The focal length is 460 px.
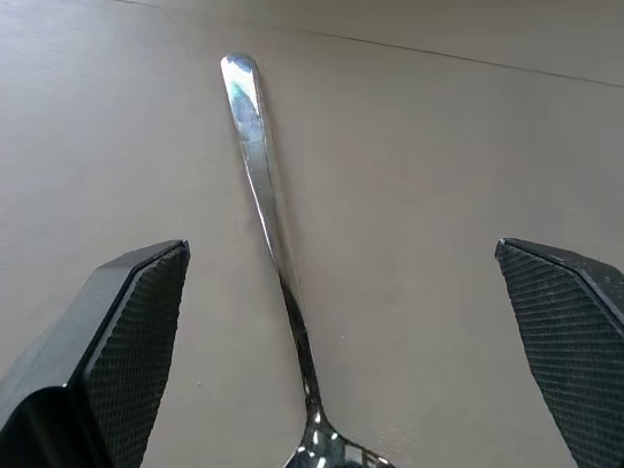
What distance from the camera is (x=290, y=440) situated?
0.378ft

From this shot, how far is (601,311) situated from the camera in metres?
0.071

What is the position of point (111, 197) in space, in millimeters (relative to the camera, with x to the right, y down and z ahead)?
(-61, -11, 137)

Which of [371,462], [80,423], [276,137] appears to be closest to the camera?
[80,423]

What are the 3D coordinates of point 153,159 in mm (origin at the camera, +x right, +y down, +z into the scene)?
(-51, -24, 145)

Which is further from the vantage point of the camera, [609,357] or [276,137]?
[276,137]

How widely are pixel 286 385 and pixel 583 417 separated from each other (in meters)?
0.070

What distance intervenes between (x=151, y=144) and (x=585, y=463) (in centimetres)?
13.8

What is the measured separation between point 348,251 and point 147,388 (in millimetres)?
82

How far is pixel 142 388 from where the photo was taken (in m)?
0.074

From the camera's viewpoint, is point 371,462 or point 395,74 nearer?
point 371,462

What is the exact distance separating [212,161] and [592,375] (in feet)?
0.385

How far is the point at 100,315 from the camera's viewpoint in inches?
2.67

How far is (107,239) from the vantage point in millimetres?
131

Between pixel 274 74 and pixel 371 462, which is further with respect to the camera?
pixel 274 74

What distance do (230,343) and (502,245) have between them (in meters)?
0.073

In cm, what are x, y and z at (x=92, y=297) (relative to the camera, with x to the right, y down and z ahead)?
(-3.5, 1.0, 7.2)

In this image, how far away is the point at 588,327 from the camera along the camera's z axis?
7.4 cm

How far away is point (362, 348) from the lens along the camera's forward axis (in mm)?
131

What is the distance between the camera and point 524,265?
9.4cm

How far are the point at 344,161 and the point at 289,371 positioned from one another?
7.3 cm

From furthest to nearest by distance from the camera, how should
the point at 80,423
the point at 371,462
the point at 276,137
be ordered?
the point at 276,137 → the point at 371,462 → the point at 80,423

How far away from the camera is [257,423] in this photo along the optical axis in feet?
0.377
